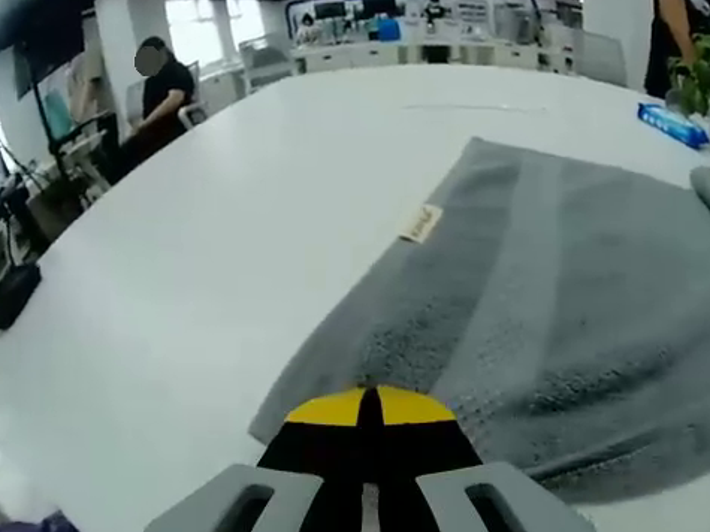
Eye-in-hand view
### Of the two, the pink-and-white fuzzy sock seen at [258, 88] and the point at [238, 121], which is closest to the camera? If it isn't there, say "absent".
absent

### depth of the white table seen at [172, 283]
No need to be exact. If it isn't there, say "absent".
8 in.

### Please estimate how far the point at [508, 127] lies from the point at [180, 63]. No need to be exact.
78 in.

### Locate the towel and estimate the distance from the camera (inches). If it isn't there, say "absent".
[589, 314], 5 in

